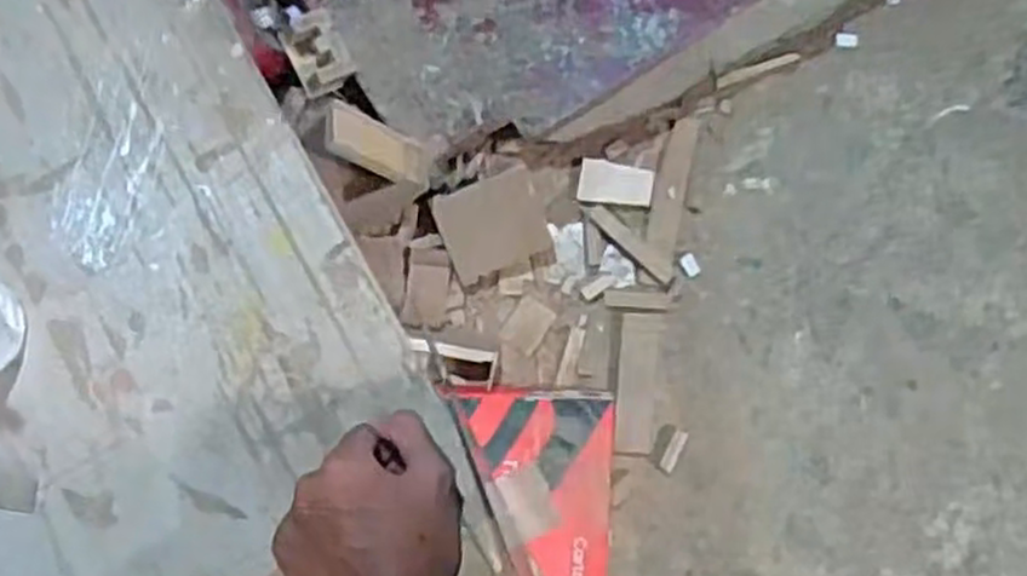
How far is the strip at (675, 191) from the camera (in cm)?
127.9
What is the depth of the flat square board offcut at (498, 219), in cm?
126.7
